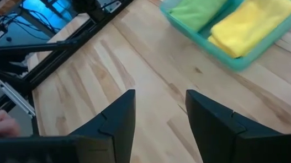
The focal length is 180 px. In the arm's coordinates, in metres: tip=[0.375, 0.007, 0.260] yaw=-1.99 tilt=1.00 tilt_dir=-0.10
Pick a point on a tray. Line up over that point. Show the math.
Tray: pixel (230, 59)
Going straight down, the gripper lands at: (222, 151)
Offset right in the picture ≈ 0.052 m
Offset up in the picture ≈ 0.154 m
Picture right, in the arm's axes = (cos(yaw), sin(yaw)) = (cos(-1.99), sin(-1.99)) = (-0.407, -0.913)
Picture up, in the arm's axes = (-sin(yaw), cos(yaw)) = (0.913, -0.407)
Move = offset right · picture right + offset up · picture up = 0.052 · (-0.407, -0.913) + 0.154 · (0.913, -0.407) = (0.119, -0.110) m
Goal = tip + move = (0.375, 0.007) + (0.119, -0.110) = (0.494, -0.103) m
Distance to move = √(0.119² + (-0.110)²) = 0.162 m
Lined up to begin with (within 0.02 m)? 0.162 ≥ 0.02, so no
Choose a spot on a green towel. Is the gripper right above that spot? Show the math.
Green towel: pixel (201, 1)
Going straight down, the gripper lands at: (222, 151)
Offset right in the picture ≈ 0.026 m, ignoring height (the point only appears left of the landing spot because of the viewpoint)
Offset up in the picture ≈ 0.319 m
Picture right, in the arm's axes = (cos(yaw), sin(yaw)) = (cos(-1.99), sin(-1.99)) = (-0.407, -0.913)
Picture up, in the arm's axes = (-sin(yaw), cos(yaw)) = (0.913, -0.407)
Move = offset right · picture right + offset up · picture up = 0.026 · (-0.407, -0.913) + 0.319 · (0.913, -0.407) = (0.281, -0.154) m
Goal = tip + move = (0.375, 0.007) + (0.281, -0.154) = (0.656, -0.147) m
Distance to move = √(0.281² + (-0.154)²) = 0.320 m
Lined up (within 0.02 m)? 0.320 ≥ 0.02, so no
